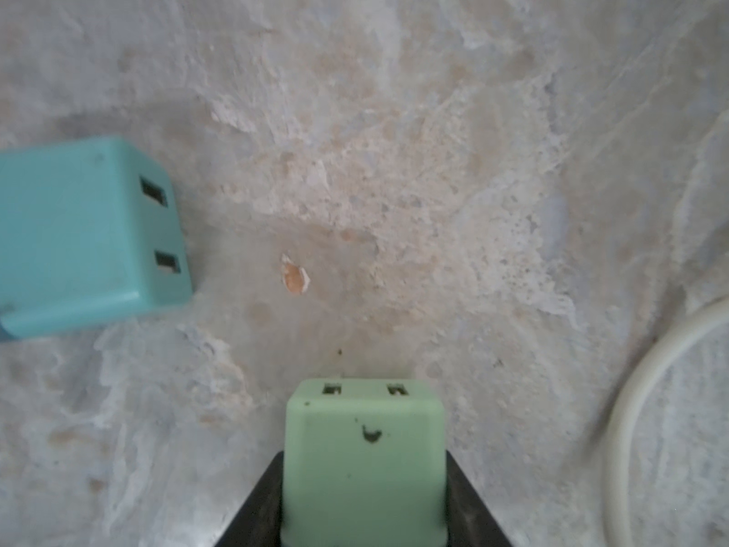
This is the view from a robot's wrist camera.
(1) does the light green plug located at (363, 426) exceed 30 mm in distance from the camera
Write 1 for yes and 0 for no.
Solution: 1
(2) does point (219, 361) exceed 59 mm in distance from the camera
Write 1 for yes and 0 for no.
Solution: 1
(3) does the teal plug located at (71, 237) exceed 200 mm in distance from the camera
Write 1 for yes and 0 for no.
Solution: 0
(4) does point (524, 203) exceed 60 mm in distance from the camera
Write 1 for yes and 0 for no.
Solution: 1
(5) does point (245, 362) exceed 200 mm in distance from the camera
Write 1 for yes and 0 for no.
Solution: 0
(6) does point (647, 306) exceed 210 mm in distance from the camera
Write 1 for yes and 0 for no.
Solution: 0
